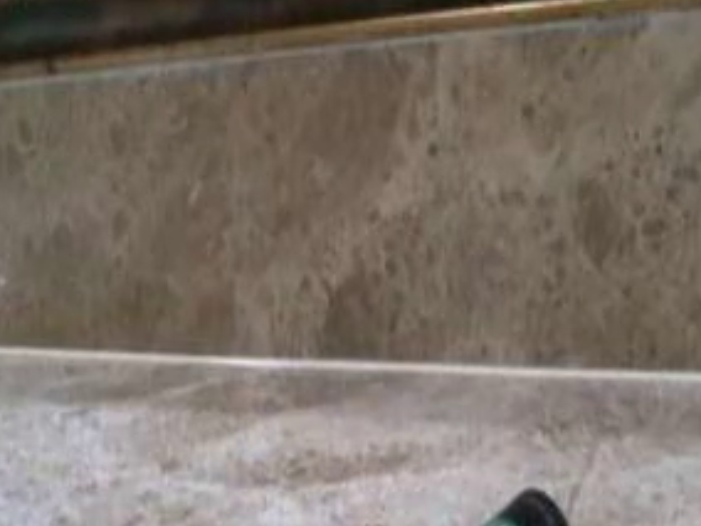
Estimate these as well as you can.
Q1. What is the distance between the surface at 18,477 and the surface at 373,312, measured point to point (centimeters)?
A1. 18.0 cm.

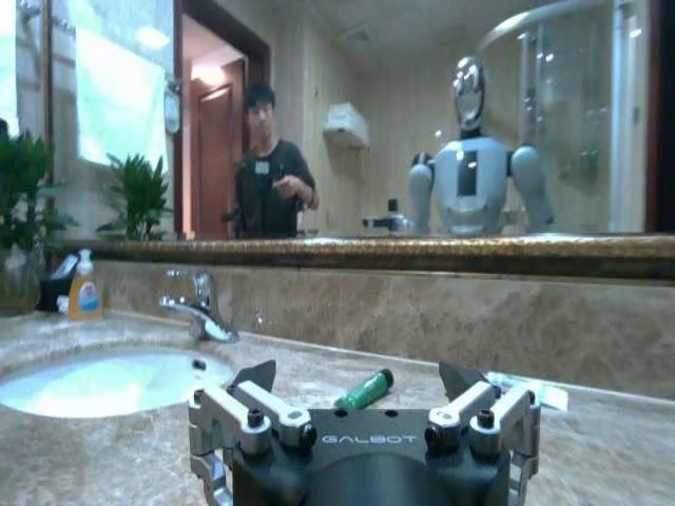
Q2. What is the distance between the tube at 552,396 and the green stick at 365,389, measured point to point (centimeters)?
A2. 26.1 cm.

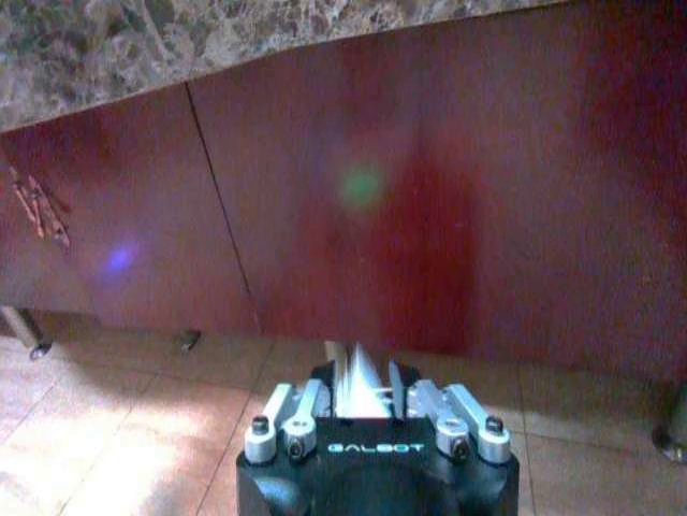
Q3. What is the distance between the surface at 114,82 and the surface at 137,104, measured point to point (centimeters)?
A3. 17.2 cm.

